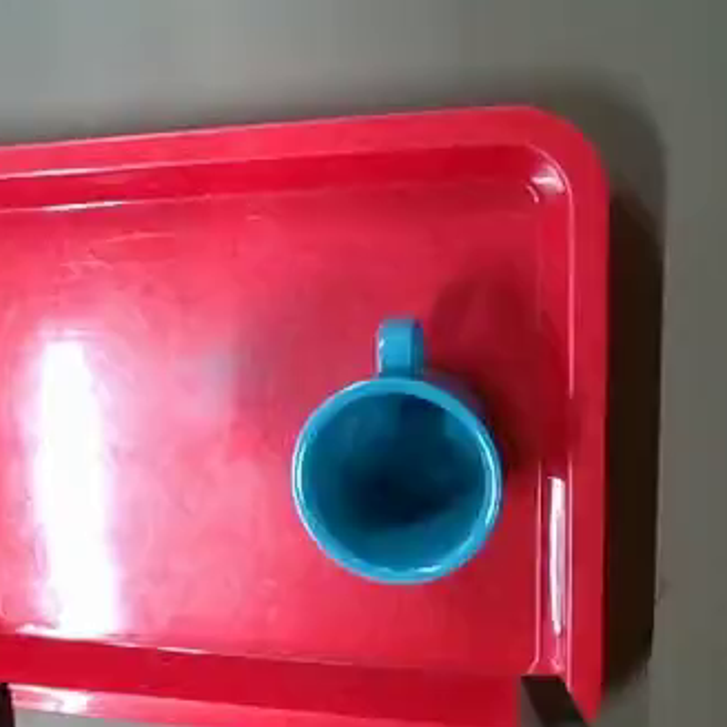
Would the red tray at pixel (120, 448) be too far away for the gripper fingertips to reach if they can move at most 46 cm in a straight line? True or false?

false

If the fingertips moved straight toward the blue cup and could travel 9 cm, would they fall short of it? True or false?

true

